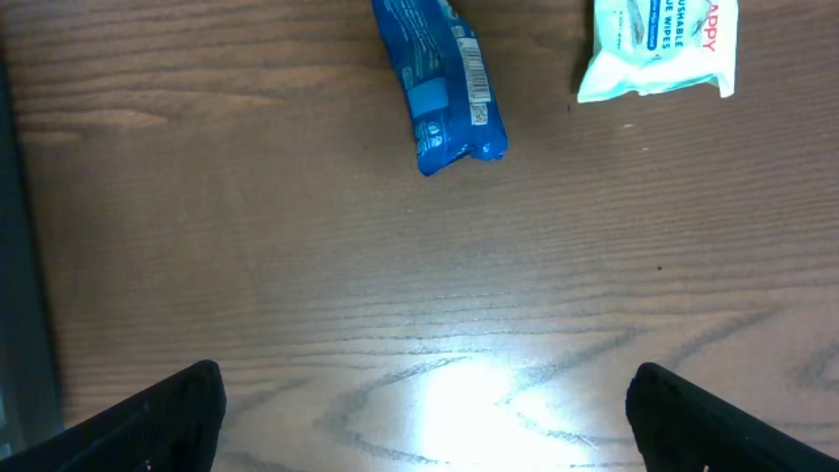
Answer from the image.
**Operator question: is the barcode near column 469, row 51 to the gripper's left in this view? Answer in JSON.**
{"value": false}

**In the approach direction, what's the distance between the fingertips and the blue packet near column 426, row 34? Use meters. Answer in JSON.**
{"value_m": 0.19}

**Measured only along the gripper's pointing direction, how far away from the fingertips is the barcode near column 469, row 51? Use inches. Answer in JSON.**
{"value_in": 7}

